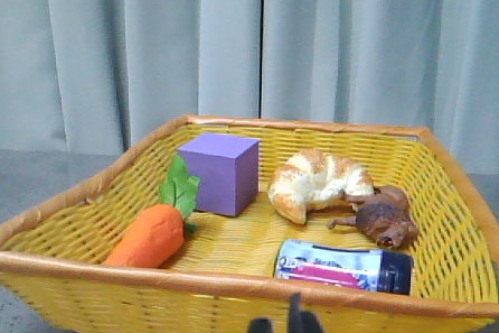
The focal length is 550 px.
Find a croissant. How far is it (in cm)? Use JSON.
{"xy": [317, 182], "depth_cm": 51.0}
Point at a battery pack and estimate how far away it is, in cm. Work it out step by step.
Pixel: (344, 266)
Edge pixels: (277, 258), (411, 275)
Span in pixels = √((411 - 277)² + (275 - 258)²) = 135 px
Actual span ≈ 7.7 cm
Distance from the camera = focal length · actual span / span in pixels = 550 · 7.7 / 135 = 31.4 cm
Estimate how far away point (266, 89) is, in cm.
75.2
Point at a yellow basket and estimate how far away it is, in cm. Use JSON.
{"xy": [244, 312], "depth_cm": 27.3}
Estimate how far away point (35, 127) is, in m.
0.81
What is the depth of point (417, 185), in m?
0.52
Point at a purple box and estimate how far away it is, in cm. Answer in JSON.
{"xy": [219, 173], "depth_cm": 49.9}
